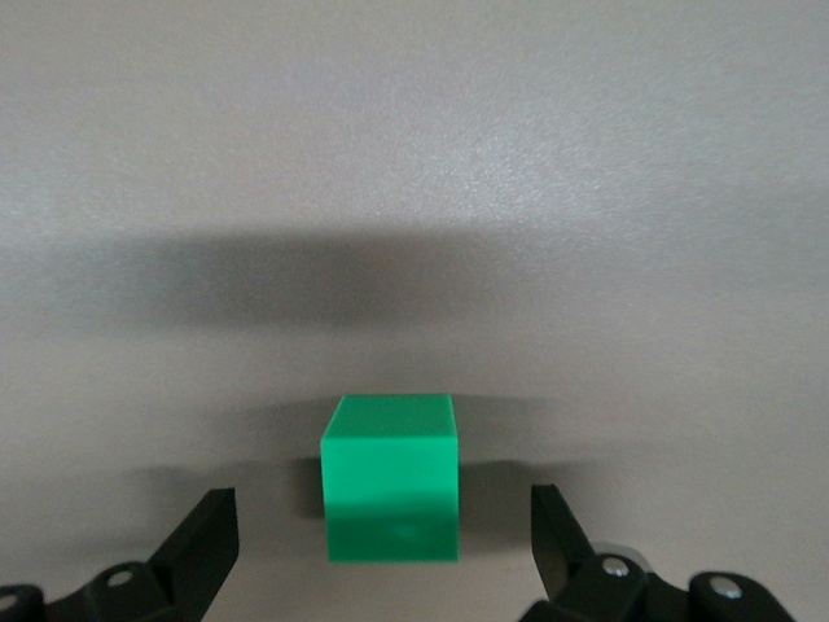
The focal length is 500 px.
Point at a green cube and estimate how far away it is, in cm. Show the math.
Position in the image: (390, 446)
Edge pixels: (389, 395), (389, 560)
Size in the image = 560 - 395 = 165 px
Actual size ≈ 4.7 cm
Distance = focal length × actual size / size in the image = 500 × 4.7 / 165 = 14.2 cm
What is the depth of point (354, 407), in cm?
15.4
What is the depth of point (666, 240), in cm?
15.3
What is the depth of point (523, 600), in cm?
17.5
